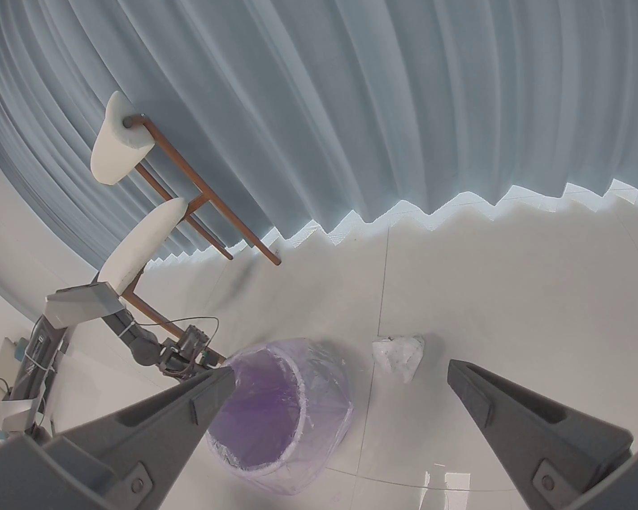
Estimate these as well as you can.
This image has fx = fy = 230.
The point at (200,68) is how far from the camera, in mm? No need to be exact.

Approximately 538 mm.

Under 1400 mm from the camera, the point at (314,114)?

yes

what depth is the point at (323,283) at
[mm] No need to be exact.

About 763 mm from the camera.

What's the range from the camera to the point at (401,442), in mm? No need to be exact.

Depth: 379 mm.

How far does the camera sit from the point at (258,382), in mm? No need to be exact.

453 mm, roughly.

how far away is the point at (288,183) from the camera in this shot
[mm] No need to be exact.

About 852 mm from the camera.

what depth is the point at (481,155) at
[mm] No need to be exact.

The camera is 520 mm from the point at (481,155).

